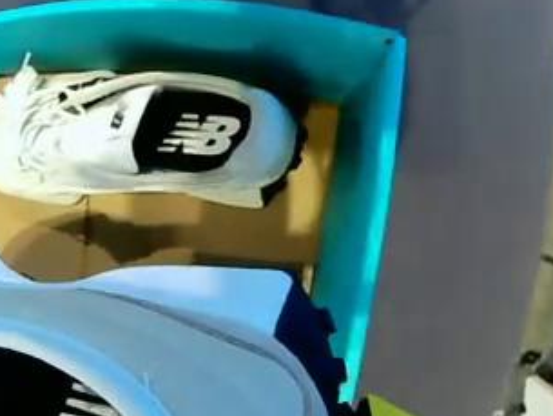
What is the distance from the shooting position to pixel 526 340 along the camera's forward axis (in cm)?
113.0

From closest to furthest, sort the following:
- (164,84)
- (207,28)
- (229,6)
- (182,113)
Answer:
(229,6), (207,28), (164,84), (182,113)

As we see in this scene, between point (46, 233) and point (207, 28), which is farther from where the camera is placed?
point (46, 233)

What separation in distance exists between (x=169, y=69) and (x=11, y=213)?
0.208 meters

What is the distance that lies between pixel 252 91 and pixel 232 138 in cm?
6.4

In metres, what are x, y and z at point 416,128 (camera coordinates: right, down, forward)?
(0.123, -0.074, 0.324)

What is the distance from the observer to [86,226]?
0.318 m

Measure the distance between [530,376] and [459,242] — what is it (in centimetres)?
114.9

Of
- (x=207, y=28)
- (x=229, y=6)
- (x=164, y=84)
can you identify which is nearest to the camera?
(x=229, y=6)

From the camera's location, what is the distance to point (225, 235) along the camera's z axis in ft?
1.052

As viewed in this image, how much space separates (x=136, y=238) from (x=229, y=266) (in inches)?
3.37

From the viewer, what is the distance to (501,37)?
12.58 inches

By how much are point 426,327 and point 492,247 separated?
10.3 cm

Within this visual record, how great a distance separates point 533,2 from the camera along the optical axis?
31.8cm

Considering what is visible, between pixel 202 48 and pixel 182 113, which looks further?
pixel 182 113

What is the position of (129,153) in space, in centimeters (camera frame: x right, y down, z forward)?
(-8.4, -3.2, 20.7)

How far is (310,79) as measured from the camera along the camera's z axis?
0.269 metres

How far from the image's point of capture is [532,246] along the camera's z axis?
1.089ft

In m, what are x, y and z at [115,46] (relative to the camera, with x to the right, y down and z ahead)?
(-0.117, -0.115, 0.239)

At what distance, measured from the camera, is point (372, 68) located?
0.720ft

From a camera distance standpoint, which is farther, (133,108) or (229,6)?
(133,108)

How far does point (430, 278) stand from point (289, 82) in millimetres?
215

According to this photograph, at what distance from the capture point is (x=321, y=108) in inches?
12.45
